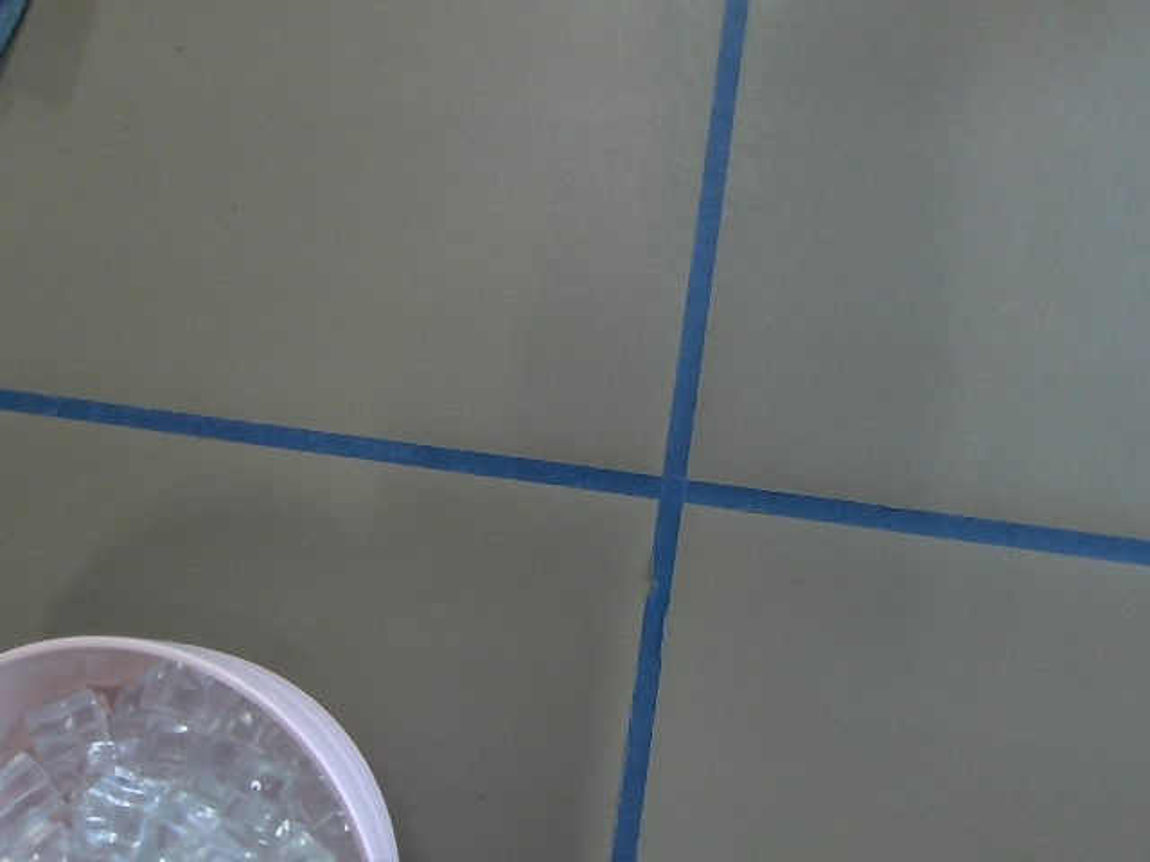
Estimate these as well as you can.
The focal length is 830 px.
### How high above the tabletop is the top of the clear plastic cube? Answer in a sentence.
Measured up from the tabletop, the highest point of the clear plastic cube is at 5.1 centimetres.

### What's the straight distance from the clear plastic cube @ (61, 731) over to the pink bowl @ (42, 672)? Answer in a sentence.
The real-world distance between the clear plastic cube @ (61, 731) and the pink bowl @ (42, 672) is approximately 4.1 centimetres.

